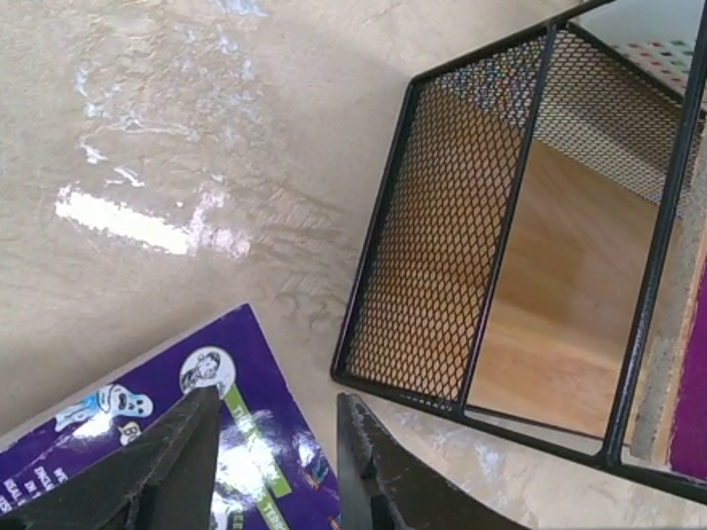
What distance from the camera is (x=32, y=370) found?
0.240 m

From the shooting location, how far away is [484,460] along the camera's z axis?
1.195 ft

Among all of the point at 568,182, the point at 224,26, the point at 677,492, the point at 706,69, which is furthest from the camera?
the point at 568,182

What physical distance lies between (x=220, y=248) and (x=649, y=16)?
24.9 centimetres

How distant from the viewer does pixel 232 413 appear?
0.799 ft

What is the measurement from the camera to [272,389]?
25.3cm

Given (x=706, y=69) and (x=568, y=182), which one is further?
(x=568, y=182)

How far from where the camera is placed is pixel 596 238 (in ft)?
1.260

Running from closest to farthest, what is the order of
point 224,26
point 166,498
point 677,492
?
point 166,498
point 677,492
point 224,26

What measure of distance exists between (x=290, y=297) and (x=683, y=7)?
0.760 ft

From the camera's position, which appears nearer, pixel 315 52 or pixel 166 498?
pixel 166 498

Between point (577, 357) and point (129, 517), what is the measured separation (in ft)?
1.138

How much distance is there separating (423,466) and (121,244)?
19.7 centimetres

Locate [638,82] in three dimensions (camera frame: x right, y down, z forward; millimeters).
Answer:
(120, -77, 276)

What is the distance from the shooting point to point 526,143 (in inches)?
9.55

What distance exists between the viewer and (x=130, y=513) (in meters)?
0.076

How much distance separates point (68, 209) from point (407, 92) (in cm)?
17.6

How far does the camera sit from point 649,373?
0.593ft

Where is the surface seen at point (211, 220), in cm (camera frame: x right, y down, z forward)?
(-6.4, -2.0, 27.7)

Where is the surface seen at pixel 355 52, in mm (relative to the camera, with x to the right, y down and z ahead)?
(1, -104, 313)

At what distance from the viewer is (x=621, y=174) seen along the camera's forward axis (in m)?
0.381

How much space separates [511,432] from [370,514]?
139 mm

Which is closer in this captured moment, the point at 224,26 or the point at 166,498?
the point at 166,498
